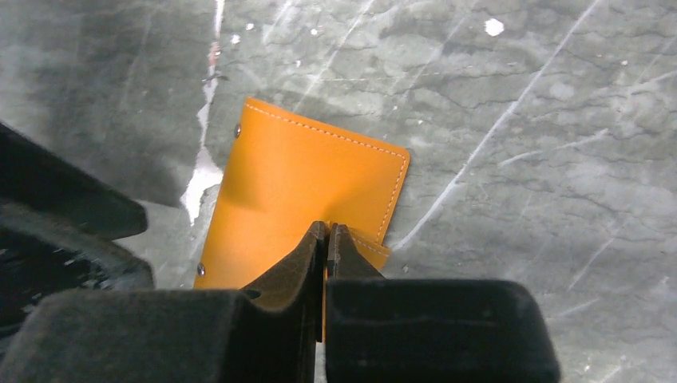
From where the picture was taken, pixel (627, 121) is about 14.7 cm away.
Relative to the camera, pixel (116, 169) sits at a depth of 17.6 cm.
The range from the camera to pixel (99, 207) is 14.8 cm.
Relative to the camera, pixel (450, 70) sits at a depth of 14.9 cm.
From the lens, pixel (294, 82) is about 15.7 cm away.
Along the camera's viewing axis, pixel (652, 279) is 16.1 cm out.
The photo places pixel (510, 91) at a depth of 14.9 cm.
